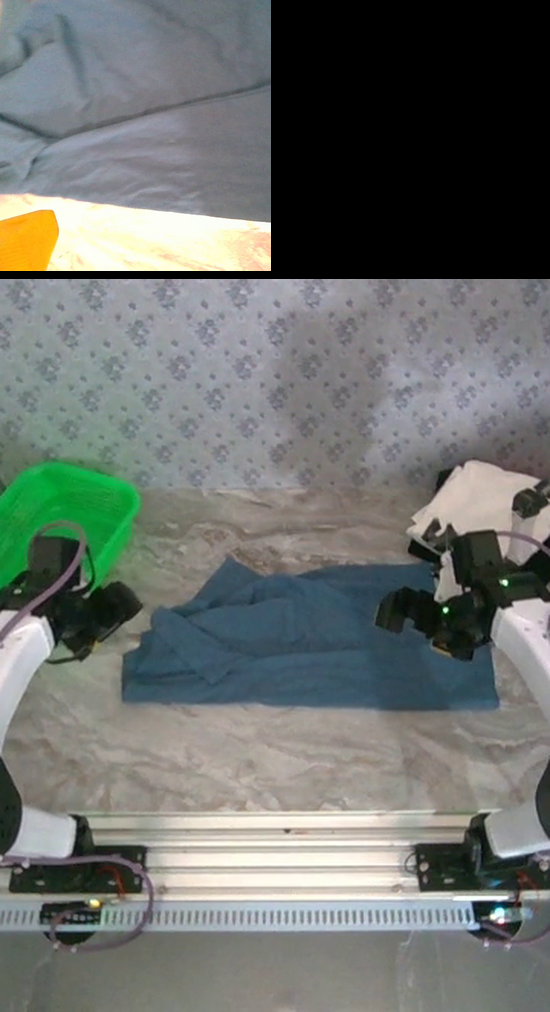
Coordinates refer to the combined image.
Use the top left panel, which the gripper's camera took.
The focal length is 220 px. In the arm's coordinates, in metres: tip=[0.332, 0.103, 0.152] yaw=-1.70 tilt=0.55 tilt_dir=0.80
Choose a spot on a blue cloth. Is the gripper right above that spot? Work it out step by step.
Blue cloth: pixel (174, 113)
Where the gripper would land: (228, 154)
Error right in the picture ≈ -0.057 m
Error up in the picture ≈ 0.042 m
Picture right, in the arm's axes = (cos(yaw), sin(yaw)) = (cos(-1.70), sin(-1.70)) = (-0.129, -0.992)
Picture up, in the arm's axes = (-sin(yaw), cos(yaw)) = (0.992, -0.129)
Move = error right × picture right + error up × picture up = -0.057 × (-0.129, -0.992) + 0.042 × (0.992, -0.129) = (0.049, 0.051) m
New position = tip + move = (0.332, 0.103) + (0.049, 0.051) = (0.381, 0.154) m
Distance to move = √(0.049² + 0.051²) = 0.071 m
Lined up (within 0.02 m)? 0.071 ≥ 0.02, so no
